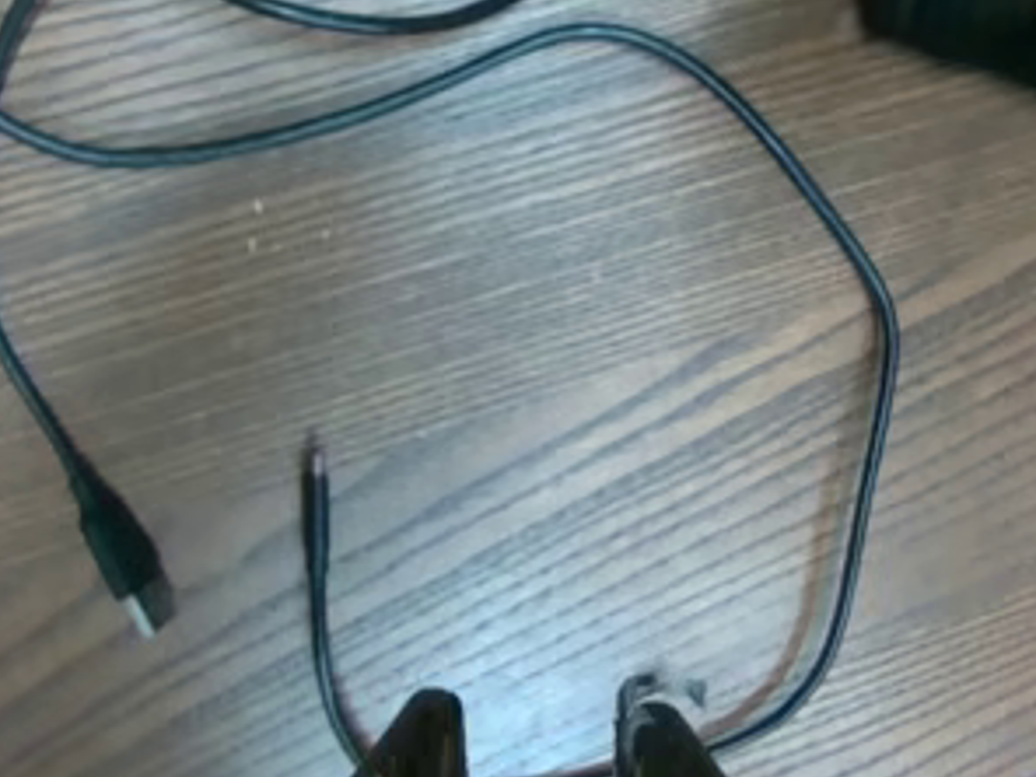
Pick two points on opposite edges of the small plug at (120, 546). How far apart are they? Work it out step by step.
Real span ≈ 4.9 cm
Edge pixels: (77, 471), (163, 620)
Span in pixels = √((163 - 77)² + (620 - 471)²) = 172 px
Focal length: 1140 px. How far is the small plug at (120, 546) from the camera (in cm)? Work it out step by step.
Distance from the camera = focal length × real span / span in pixels = 1140 × 4.9 / 172 = 32.5 cm
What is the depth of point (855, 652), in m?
0.377
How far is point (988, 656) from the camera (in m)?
0.387
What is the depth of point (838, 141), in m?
0.339
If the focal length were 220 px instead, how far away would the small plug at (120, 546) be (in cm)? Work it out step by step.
Distance from the camera = focal length × real span / span in pixels = 220 × 4.9 / 172 = 6.3 cm
